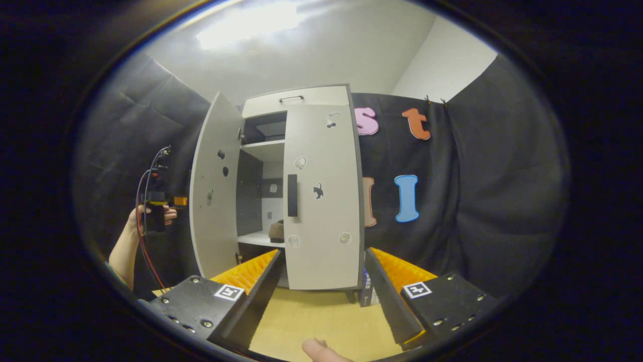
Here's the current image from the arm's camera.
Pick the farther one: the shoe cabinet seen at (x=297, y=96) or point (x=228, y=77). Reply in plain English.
In this photo, of the shoe cabinet seen at (x=297, y=96) and point (x=228, y=77), the more distant one is point (x=228, y=77).

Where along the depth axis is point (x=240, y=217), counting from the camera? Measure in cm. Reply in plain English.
In this image, the depth of point (x=240, y=217) is roughly 65.2 cm.

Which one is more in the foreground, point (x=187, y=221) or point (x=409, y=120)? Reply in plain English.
For point (x=187, y=221) versus point (x=409, y=120), closer to the camera is point (x=187, y=221).

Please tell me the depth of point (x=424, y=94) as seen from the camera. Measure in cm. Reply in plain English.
Along the camera's viewing axis, point (x=424, y=94) is 120.6 cm out.

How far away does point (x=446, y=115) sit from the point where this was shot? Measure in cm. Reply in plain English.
The range from the camera to point (x=446, y=115) is 84.6 cm.

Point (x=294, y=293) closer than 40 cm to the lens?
No

